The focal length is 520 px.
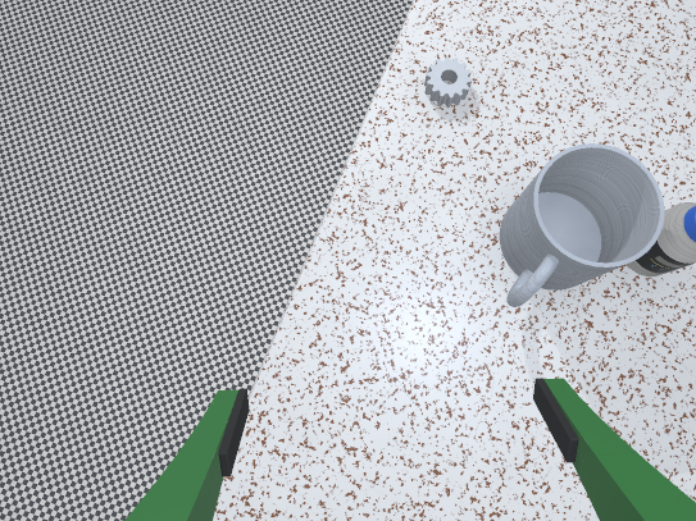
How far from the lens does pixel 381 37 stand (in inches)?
58.56

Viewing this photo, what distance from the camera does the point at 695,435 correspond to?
39.2cm

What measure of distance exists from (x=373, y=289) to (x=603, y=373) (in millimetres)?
194

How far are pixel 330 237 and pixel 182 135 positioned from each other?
3.760 ft

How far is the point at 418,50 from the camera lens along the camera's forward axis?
1.553 feet

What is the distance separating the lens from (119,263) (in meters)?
1.372

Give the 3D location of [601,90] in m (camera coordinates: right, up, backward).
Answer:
(0.230, 0.155, -0.458)

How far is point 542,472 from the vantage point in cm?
39.1

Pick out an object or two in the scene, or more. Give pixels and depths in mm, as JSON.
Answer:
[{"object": "bottle", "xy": [688, 236], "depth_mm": 348}, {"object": "mug", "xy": [582, 218], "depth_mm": 429}, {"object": "gear", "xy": [449, 74], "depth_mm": 456}]

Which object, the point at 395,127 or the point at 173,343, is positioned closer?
the point at 395,127

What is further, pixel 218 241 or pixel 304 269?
pixel 218 241

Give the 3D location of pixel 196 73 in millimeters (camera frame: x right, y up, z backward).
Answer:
(-430, 533, -1484)

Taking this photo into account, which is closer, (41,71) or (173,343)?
(173,343)

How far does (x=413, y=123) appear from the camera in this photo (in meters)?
0.458

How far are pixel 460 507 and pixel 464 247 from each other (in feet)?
0.660

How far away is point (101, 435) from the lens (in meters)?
1.280

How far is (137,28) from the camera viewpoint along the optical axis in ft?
4.996

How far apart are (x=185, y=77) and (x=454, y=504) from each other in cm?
140.9
